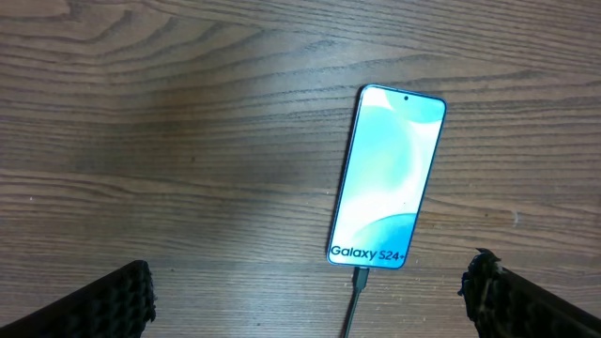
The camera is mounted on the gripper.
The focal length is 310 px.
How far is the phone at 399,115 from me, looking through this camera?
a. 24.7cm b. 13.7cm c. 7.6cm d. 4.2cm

a.

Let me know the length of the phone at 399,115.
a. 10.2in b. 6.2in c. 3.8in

b.

